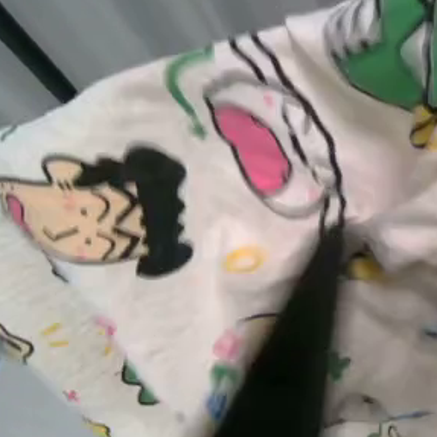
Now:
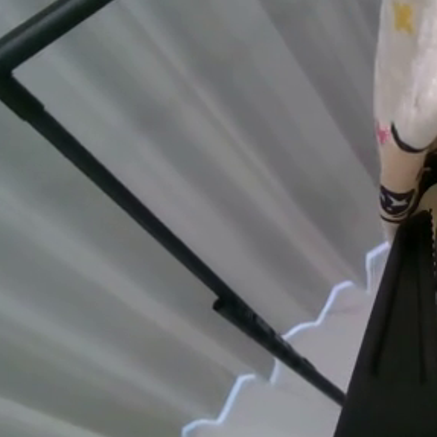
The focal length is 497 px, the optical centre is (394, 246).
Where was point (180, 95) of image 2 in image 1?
out of view
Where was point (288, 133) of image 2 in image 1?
[263, 7]
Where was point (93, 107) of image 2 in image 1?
out of view
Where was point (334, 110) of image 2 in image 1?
out of view
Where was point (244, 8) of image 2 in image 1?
out of view
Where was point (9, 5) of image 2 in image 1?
out of view
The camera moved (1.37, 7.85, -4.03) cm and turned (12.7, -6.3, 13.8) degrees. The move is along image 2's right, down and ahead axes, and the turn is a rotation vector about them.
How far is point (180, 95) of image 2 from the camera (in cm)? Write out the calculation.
In image 1: out of view, so can't triangulate
Estimated depth ~ 109.7 cm
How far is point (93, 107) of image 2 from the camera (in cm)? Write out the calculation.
In image 1: out of view, so can't triangulate
Estimated depth ~ 100.9 cm
